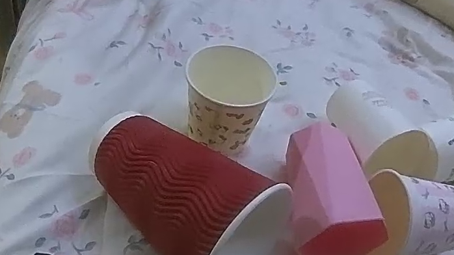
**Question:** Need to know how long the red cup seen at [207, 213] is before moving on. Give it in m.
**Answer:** 0.135 m

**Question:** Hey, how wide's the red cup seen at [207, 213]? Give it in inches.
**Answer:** 2.8 in

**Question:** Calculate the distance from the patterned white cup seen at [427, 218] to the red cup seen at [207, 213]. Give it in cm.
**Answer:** 15.2 cm

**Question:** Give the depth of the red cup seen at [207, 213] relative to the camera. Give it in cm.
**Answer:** 21.2 cm

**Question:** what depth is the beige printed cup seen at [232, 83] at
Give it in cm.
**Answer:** 29.8 cm

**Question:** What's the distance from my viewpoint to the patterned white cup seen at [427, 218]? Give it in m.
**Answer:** 0.248 m

